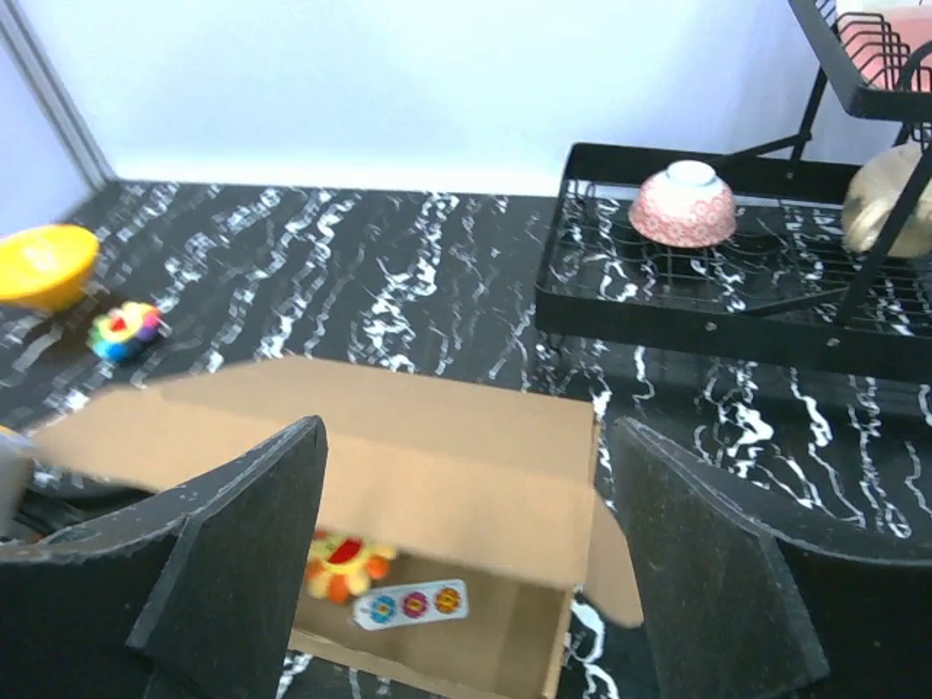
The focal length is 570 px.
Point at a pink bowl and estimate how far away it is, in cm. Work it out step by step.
Location: (685, 207)
Edge pixels: (632, 203), (734, 203)
Span in the image = 734 - 632 = 102 px
Physical span: about 10.5 cm
Depth = focal length * physical span / span in the image = 570 * 10.5 / 102 = 58.7 cm
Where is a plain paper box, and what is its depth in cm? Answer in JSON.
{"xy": [431, 495], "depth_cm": 23.2}
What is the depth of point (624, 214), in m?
0.702
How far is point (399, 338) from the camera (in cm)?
56.8
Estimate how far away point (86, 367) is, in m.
0.559
